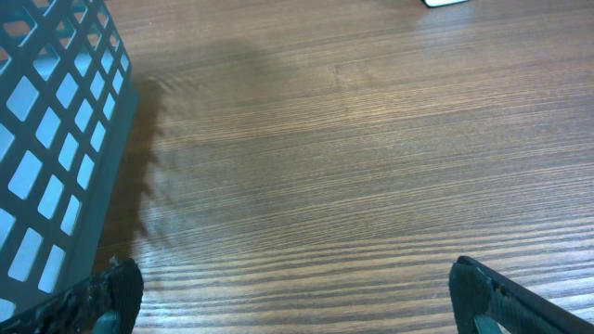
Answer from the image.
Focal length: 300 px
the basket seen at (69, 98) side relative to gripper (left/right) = left
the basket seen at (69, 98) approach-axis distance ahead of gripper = 0.140 m
